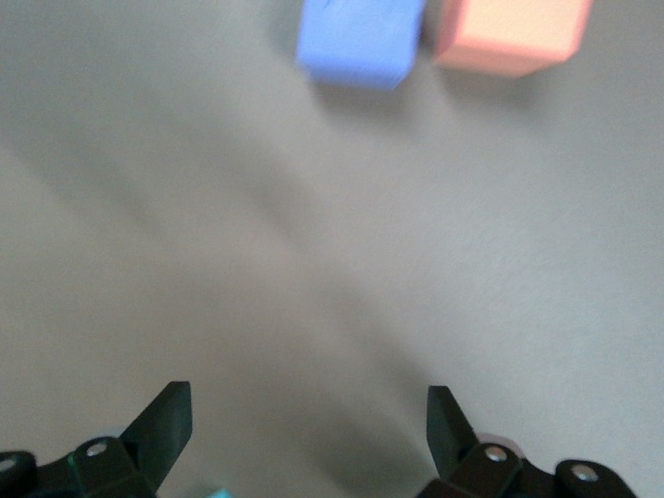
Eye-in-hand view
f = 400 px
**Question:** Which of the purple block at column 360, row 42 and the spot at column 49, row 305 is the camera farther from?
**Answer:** spot at column 49, row 305

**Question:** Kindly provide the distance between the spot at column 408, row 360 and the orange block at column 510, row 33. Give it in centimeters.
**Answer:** 23.0

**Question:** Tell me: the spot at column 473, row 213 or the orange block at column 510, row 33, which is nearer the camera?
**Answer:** orange block at column 510, row 33

